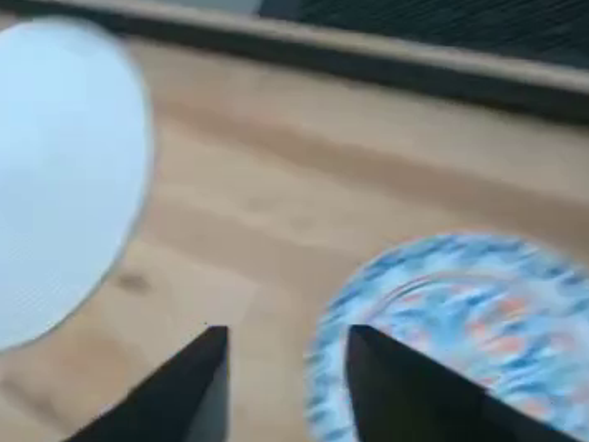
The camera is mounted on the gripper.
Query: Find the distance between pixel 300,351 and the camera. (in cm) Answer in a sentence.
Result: The distance between the lens and pixel 300,351 is 38.6 cm.
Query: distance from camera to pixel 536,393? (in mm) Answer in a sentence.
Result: Pixel 536,393 appears at a camera distance of 338 mm.
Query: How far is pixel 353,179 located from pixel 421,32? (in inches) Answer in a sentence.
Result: Taking depth into account, pixel 353,179 and pixel 421,32 are 5.1 in apart.
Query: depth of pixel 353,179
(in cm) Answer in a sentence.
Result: In this image, the depth of pixel 353,179 is roughly 42.1 cm.
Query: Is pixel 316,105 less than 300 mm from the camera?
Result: No
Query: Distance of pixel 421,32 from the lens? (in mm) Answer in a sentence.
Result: Pixel 421,32 appears at a camera distance of 442 mm.
